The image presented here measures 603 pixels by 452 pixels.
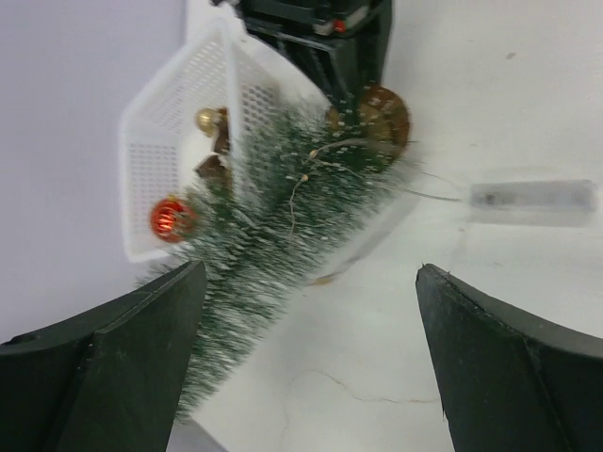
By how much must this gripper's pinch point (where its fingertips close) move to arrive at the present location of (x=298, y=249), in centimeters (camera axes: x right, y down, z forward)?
(-0.7, -0.2, 13.4)

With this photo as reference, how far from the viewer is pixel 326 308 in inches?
17.13

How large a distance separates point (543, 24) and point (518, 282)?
0.201 metres

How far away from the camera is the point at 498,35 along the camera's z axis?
303mm

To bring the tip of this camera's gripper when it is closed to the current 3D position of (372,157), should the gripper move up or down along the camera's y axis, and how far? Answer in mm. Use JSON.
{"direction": "up", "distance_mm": 73}

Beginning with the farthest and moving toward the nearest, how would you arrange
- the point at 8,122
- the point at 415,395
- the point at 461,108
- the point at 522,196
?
1. the point at 8,122
2. the point at 415,395
3. the point at 461,108
4. the point at 522,196

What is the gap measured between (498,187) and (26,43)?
0.674 m

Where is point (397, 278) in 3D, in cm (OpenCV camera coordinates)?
(9.1, 5.2, 36.9)

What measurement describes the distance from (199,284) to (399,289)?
26.5 centimetres

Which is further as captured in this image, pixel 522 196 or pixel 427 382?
pixel 427 382

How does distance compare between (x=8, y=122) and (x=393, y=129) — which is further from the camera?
(x=8, y=122)

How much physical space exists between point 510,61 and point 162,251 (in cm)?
47.7

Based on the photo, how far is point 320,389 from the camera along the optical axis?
439mm

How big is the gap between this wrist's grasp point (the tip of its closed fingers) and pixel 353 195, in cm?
14.0

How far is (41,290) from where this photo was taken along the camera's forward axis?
1.928 ft

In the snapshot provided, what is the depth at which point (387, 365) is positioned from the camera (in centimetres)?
37.5

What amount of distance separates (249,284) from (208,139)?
41.5 cm

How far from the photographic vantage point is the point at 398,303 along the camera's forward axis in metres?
0.367

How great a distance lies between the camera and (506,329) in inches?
3.28

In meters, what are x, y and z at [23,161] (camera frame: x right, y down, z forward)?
(-0.433, -0.100, 0.557)

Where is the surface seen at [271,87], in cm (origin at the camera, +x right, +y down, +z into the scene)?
(-4.6, -18.8, 49.4)

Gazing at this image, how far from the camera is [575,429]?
6.2 cm

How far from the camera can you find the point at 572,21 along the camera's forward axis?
0.268 metres

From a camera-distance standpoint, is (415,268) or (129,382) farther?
(415,268)

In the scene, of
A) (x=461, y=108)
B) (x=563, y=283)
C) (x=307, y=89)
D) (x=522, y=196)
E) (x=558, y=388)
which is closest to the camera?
(x=558, y=388)

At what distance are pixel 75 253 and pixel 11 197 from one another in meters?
0.125

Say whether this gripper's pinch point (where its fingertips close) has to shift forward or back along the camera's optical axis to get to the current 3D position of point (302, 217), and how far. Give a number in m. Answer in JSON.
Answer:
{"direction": "forward", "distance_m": 0.129}
